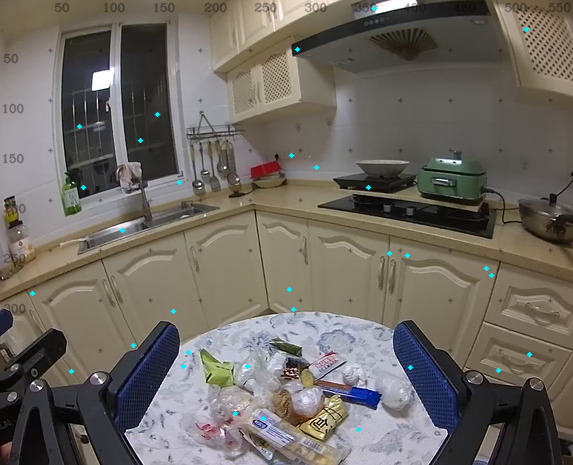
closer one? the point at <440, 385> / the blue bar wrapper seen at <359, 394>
the point at <440, 385>
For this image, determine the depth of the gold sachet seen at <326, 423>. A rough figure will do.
29 cm
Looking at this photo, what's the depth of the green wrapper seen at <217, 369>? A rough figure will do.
39 cm
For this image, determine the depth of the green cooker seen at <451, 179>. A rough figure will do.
73 cm
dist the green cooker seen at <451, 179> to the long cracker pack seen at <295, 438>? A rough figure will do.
85 cm
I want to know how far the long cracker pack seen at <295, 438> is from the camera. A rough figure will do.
25 cm
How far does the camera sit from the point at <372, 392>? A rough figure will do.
34 cm
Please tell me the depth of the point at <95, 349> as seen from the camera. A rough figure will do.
97 cm
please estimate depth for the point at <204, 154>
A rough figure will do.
182 cm
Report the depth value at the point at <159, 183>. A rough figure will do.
169 cm
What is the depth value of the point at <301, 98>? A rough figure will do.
133 cm
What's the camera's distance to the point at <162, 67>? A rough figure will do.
150 cm
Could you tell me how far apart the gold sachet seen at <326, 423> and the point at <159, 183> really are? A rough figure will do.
182 cm
